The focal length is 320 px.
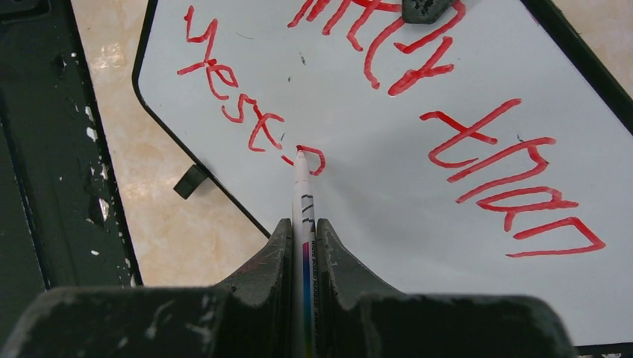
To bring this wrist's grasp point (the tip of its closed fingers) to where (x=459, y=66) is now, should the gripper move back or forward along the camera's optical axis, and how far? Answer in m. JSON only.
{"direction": "back", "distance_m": 0.026}

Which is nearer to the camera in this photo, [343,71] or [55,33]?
[343,71]

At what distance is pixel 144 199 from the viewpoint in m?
0.262

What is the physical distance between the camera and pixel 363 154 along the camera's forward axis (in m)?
0.167

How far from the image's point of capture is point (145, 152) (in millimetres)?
262

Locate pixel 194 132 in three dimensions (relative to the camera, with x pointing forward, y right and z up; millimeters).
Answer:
(228, -86, 35)

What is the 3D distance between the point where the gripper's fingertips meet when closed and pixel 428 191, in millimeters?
62

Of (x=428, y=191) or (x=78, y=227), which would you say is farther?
(x=78, y=227)

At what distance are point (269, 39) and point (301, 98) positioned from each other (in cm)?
3.2

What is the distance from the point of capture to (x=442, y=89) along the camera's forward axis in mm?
131

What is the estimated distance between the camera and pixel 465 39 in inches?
4.63

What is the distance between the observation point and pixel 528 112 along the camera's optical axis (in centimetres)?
12.0

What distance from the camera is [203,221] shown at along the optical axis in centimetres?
26.8

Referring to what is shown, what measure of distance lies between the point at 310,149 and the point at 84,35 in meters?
0.221

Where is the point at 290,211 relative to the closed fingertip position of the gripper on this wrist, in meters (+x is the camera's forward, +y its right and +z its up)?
(0.071, -0.014, 0.000)

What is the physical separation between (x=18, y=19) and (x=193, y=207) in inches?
7.72

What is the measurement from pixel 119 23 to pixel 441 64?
0.261 metres

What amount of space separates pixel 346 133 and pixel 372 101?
0.076 ft

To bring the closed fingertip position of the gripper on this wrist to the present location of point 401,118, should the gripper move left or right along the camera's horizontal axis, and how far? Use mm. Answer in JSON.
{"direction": "right", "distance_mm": 42}

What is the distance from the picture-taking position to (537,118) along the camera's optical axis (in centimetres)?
12.0

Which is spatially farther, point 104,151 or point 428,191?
point 104,151

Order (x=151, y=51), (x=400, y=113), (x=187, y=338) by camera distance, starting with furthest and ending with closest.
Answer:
(x=151, y=51), (x=400, y=113), (x=187, y=338)

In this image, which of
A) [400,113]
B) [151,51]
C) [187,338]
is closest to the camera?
[187,338]

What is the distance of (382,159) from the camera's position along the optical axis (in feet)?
0.534

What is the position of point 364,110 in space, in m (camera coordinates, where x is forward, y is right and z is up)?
(0.153, 0.023, 0.033)

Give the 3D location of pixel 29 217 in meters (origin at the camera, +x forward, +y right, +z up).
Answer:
(0.247, -0.223, -0.028)

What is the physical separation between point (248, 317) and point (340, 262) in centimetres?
5.4
